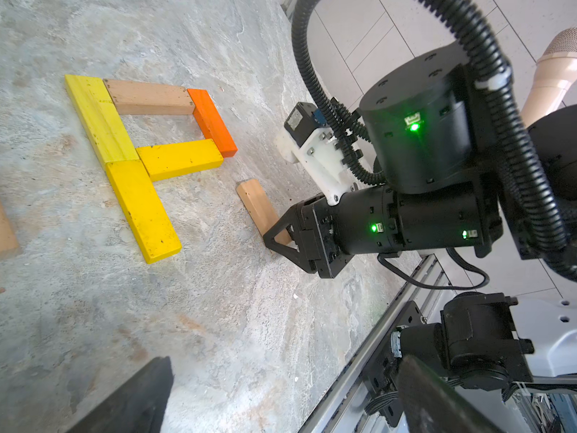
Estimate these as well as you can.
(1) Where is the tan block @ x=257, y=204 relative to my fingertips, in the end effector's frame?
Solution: Left 0.033 m, down 0.024 m, forward 0.217 m
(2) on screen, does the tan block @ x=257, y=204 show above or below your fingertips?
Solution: Above
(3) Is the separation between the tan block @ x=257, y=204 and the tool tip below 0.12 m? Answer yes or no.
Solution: No
